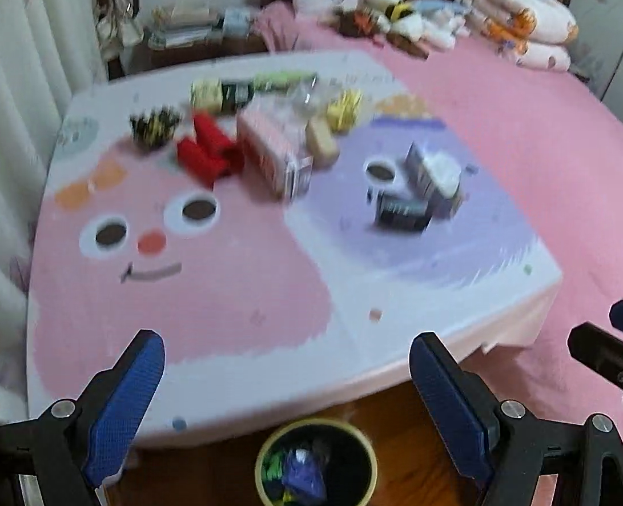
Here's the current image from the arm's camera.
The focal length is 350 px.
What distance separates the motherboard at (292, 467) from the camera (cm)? Motherboard not visible
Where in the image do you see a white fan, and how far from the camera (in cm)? Not in this picture
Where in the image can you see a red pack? (208, 151)
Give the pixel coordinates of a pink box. (274, 151)
